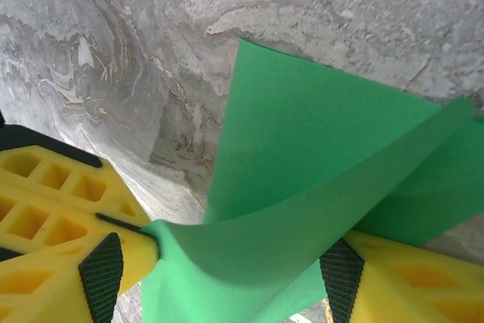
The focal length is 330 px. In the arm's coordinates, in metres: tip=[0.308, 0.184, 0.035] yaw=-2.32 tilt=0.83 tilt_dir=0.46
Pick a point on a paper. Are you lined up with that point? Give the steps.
Paper: pixel (309, 156)
Spot straight below the gripper: (268, 220)
Offset right in the image ~ 0.014 m
Offset up in the image ~ 0.026 m
Image right, in the arm's axes = (cos(yaw), sin(yaw)) = (cos(-2.32), sin(-2.32)) = (-0.681, -0.732)
Image up, in the arm's axes = (-sin(yaw), cos(yaw)) = (0.732, -0.681)
Move = offset right * image right + offset up * image up = 0.014 * (-0.681, -0.732) + 0.026 * (0.732, -0.681) = (0.009, -0.028) m
New position = tip + move = (0.308, 0.184) + (0.009, -0.028) = (0.317, 0.156) m
Distance to move = sqrt(0.009**2 + (-0.028)**2) = 0.029 m
Lined up (within 0.02 m)? 0.029 >= 0.02, so no
